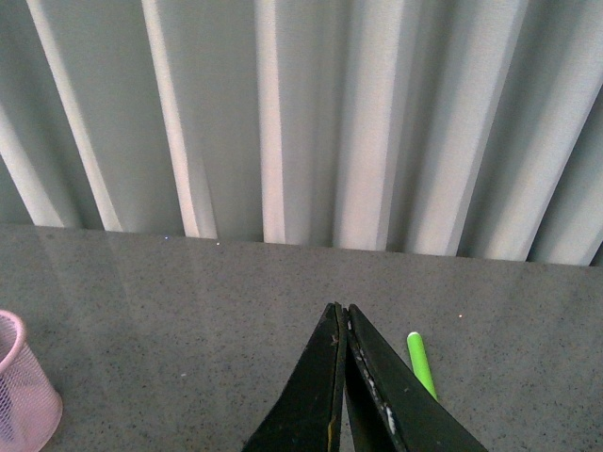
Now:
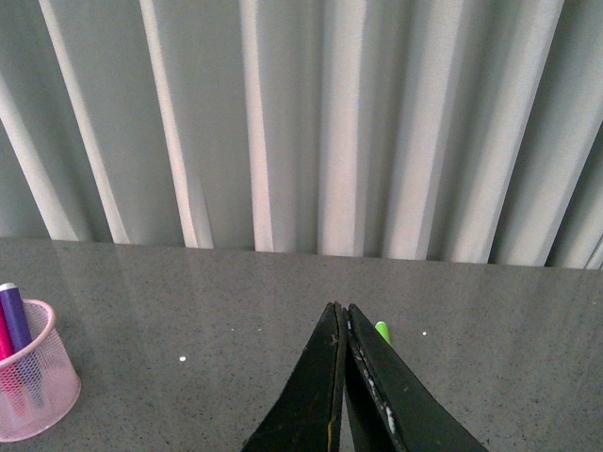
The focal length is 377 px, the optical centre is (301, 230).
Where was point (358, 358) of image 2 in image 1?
on the gripper
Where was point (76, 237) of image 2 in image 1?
[62, 223]
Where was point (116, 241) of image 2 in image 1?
[107, 228]
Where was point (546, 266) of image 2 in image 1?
[593, 265]
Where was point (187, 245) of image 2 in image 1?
[188, 234]
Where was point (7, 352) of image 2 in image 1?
out of view
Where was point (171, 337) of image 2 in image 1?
[169, 347]
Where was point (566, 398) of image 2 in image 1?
out of view
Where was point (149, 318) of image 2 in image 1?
[144, 323]
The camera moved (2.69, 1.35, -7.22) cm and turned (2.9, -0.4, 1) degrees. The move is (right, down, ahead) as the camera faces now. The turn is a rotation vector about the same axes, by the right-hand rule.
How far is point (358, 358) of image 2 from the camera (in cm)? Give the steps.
Match in image 1: it moves with the camera, so can't triangulate
Depth ≈ 7.6 cm
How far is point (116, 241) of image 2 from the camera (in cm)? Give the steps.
Match in image 1: (107, 228)
Lens distortion: small
With the camera's turn undone = (107, 228) rotated by (-2.9, 0.4, -1) degrees = (110, 250)
Parallax in y = 250 − 241 = 9 px, too small to triangulate
Depth ≈ 65.7 cm
